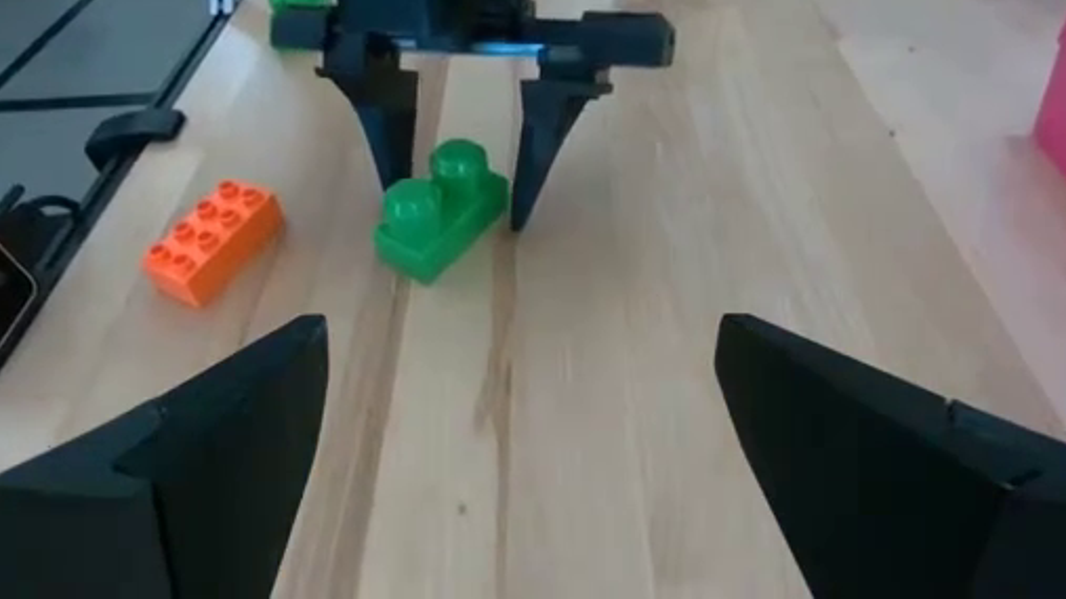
1. A person stands across from the camera looking straight at it. To that person, is the green brick at (442, 209) on the right or left side of the orange block at (223, 232)?
A: right
B: left
B
2. Sweeping your eyes left to right across the picture, which one do you see second, the green brick at (442, 209) or the orange block at (223, 232)?
A: the orange block
B: the green brick
B
